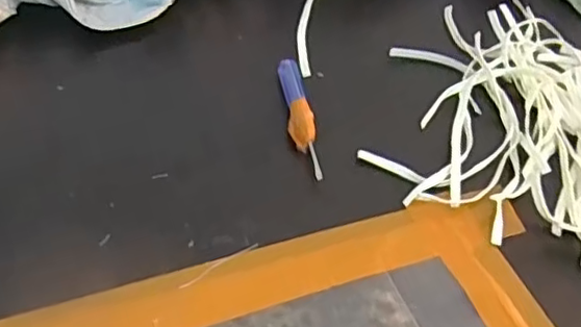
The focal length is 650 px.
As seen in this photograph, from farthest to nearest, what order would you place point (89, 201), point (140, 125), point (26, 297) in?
1. point (140, 125)
2. point (89, 201)
3. point (26, 297)

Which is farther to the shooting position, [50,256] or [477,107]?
[477,107]

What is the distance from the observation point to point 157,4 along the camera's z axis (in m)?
0.560

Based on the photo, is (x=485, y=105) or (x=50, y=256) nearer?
(x=50, y=256)

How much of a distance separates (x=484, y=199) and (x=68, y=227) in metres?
0.280

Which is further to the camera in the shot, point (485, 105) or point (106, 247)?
point (485, 105)

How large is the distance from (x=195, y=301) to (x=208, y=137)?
5.40 inches

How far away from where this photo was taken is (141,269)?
0.397m

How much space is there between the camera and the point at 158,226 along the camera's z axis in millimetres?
415

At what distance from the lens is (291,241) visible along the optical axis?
1.365ft

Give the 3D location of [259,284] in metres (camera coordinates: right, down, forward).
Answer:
(-0.019, 0.073, 0.391)

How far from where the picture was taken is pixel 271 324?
37.5 centimetres

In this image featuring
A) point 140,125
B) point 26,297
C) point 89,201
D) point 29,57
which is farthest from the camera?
point 29,57

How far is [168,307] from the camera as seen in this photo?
1.233ft

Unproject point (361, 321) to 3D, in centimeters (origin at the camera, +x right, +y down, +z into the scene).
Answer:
(4.2, 9.3, 38.0)

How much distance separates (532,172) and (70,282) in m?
0.321

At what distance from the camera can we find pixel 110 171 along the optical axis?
1.466 ft

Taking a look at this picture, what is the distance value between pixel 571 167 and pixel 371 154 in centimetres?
15.3

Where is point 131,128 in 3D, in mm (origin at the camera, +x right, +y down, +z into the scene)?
(-118, -26, 482)

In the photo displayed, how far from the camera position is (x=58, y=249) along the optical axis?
1.313 feet

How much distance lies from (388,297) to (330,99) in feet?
0.569

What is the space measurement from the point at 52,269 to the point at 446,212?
260mm

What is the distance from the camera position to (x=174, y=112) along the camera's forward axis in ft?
1.637
